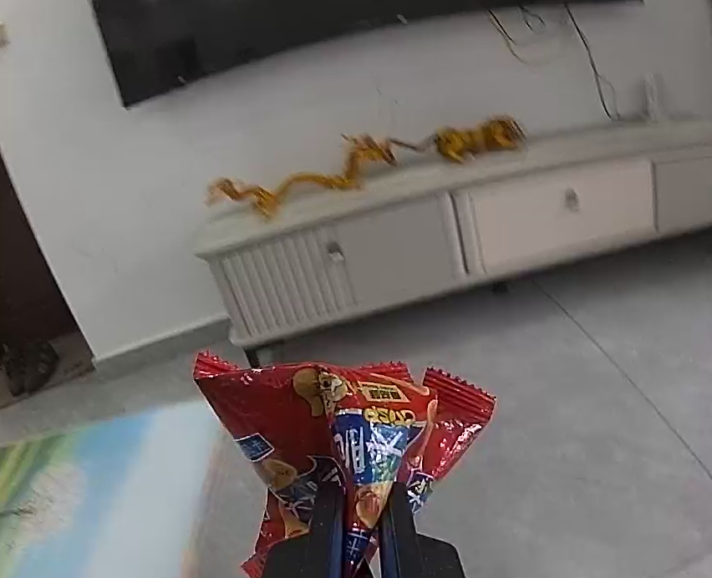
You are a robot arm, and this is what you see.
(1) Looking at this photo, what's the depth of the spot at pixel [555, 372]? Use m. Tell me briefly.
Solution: About 1.07 metres from the camera.
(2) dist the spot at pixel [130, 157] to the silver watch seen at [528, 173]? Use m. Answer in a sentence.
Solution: I don't see the silver watch anywhere in the frame.
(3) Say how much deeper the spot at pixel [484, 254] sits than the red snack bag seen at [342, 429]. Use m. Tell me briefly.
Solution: by 1.20 metres
